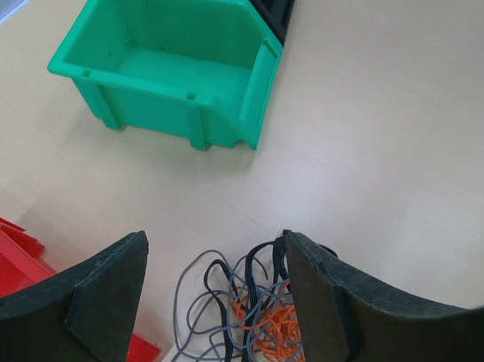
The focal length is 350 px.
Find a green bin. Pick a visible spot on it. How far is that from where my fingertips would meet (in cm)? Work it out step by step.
Where the fingertips would meet: pixel (215, 238), depth ≈ 14.9 cm
Green bin: pixel (176, 60), depth ≈ 37.8 cm
Ahead = object depth - fingertip depth = 37.8 - 14.9 = 22.9 cm
Right of the fingertips ≈ -5.2 cm
Down from the fingertips ≈ -16.9 cm
Distance = √(ahead² + right² + down²) = √(22.9² + (-5.2)² + (-16.9)²) = 28.9 cm
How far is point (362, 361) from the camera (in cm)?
6.7
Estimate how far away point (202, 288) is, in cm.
29.3
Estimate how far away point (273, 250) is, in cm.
29.6
